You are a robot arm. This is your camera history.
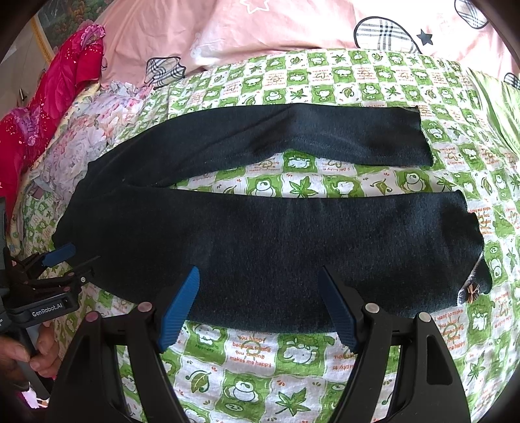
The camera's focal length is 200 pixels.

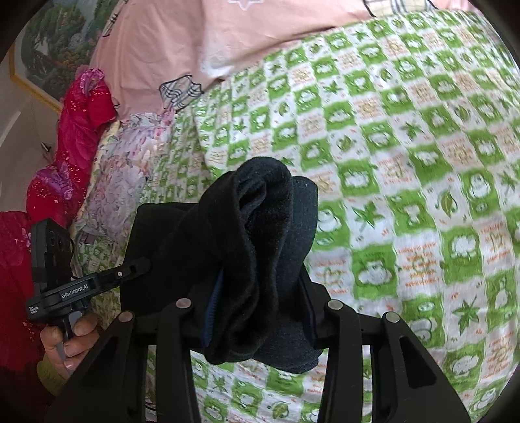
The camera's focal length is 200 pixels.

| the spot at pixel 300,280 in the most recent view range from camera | 4.0 inches |
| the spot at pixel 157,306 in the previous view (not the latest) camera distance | 2.8 inches |
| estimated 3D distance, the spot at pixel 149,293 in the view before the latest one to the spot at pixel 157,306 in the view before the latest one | 5.0 inches |
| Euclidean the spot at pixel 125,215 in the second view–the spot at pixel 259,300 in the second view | 20.5 inches |
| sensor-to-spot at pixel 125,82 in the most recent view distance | 15.3 inches |
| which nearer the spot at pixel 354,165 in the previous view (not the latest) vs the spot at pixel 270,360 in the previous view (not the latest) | The spot at pixel 270,360 in the previous view (not the latest) |
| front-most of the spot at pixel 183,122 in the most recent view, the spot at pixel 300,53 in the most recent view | The spot at pixel 300,53 in the most recent view |
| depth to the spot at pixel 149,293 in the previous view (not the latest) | 6.8 inches |
